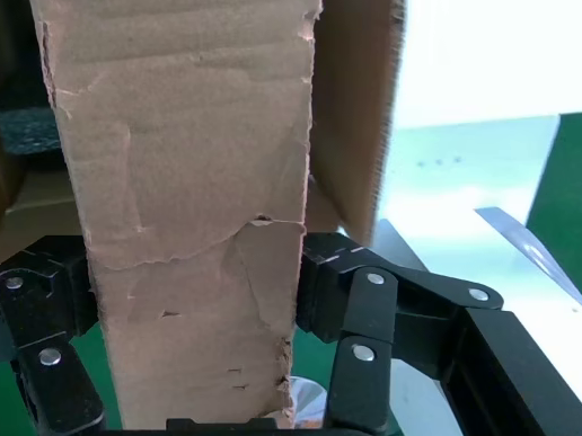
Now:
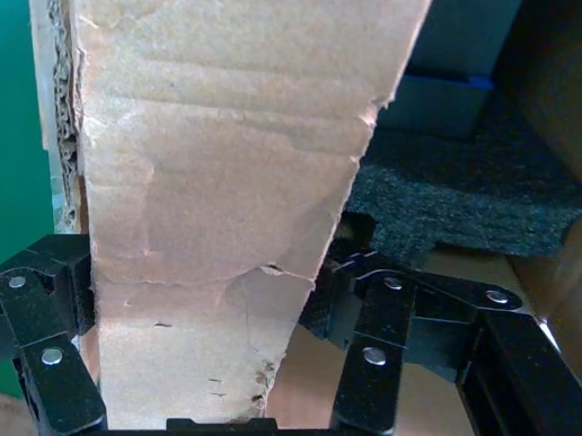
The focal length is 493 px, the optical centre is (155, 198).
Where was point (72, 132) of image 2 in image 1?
out of view
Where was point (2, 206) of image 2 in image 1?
out of view
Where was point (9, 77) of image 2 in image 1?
out of view
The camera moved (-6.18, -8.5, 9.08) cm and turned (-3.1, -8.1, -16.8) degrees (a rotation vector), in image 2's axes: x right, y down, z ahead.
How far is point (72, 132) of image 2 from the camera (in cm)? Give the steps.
Same point in image 1: out of view, so can't triangulate
Estimated depth ≈ 17.5 cm
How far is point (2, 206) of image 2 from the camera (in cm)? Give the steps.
Same point in image 1: out of view, so can't triangulate
Estimated depth ≈ 143.9 cm
